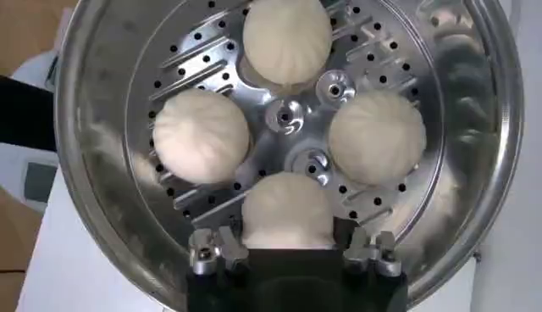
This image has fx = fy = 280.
| the spot at column 22, row 238 range from camera | 1153 mm. |
| viewer distance to the spot at column 49, row 215 | 387 mm. |
| the spot at column 83, row 81 depth value | 193 mm. |
| the spot at column 273, row 58 camera depth | 225 mm. |
| the spot at column 157, row 282 distance from lens | 174 mm. |
| depth to the spot at column 191, row 156 | 213 mm. |
| distance from camera to the spot at column 318, row 136 | 251 mm. |
